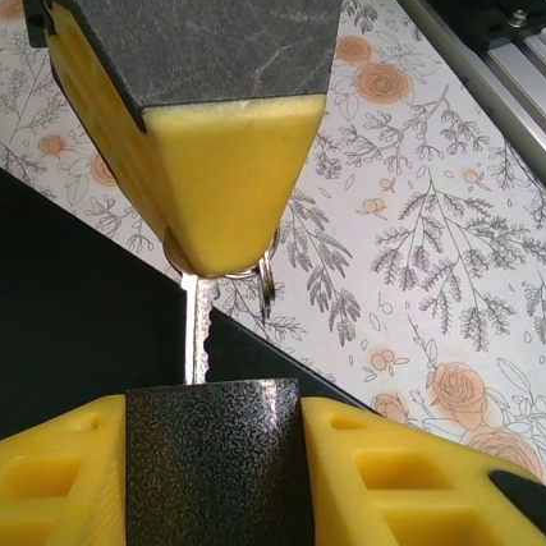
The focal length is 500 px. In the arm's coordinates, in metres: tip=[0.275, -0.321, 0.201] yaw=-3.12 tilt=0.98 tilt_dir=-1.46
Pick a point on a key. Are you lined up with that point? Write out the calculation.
Key: pixel (201, 289)
Spot straight below the gripper: (217, 422)
Offset right in the picture ≈ -0.002 m
Offset up in the picture ≈ 0.026 m
Picture right, in the arm's axes = (cos(yaw), sin(yaw)) = (cos(-3.12), sin(-3.12)) = (-1.000, -0.022)
Picture up, in the arm's axes = (-sin(yaw), cos(yaw)) = (0.022, -1.000)
Move = offset right · picture right + offset up · picture up = -0.002 · (-1.000, -0.022) + 0.026 · (0.022, -1.000) = (0.003, -0.026) m
New position = tip + move = (0.275, -0.321) + (0.003, -0.026) = (0.278, -0.347) m
Length of the move = √(0.003² + (-0.026)²) = 0.026 m
Lined up (within 0.02 m)? 0.026 ≥ 0.02, so no
